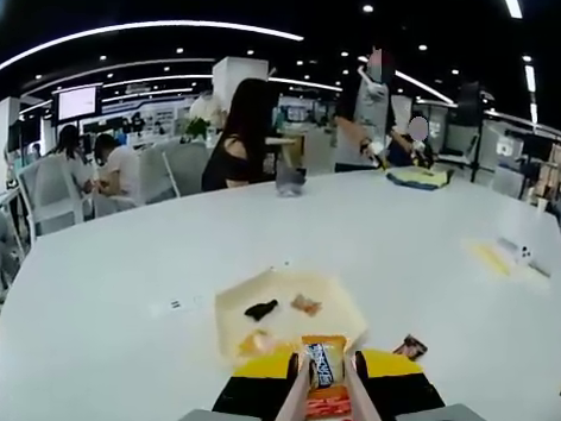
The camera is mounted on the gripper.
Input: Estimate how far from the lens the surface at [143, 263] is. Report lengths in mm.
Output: 490
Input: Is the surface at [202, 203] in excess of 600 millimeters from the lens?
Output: Yes.
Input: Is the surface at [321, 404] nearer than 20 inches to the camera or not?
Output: Yes.
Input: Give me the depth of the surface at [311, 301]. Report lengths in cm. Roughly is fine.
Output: 37
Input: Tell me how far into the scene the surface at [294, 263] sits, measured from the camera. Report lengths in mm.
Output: 498
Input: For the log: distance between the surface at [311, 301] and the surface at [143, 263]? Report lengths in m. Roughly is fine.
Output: 0.38
